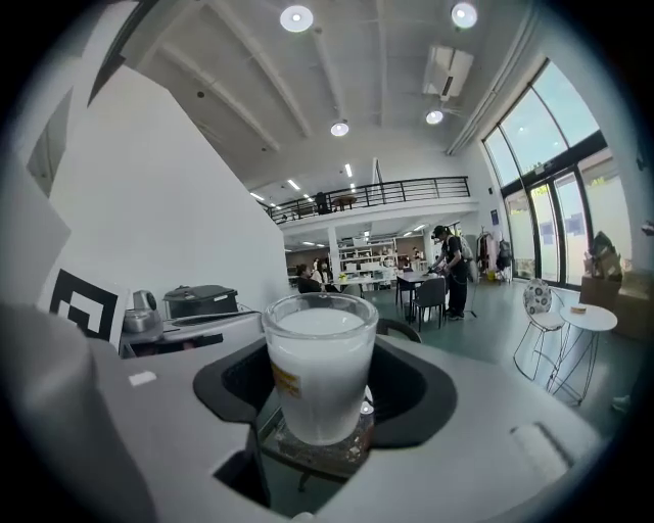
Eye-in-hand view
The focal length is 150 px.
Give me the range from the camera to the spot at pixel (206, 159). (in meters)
About 1.6 m

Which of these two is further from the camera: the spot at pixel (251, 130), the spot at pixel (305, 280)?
The spot at pixel (251, 130)

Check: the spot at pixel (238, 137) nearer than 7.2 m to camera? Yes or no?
Yes

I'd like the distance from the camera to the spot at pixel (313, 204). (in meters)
About 5.6 m

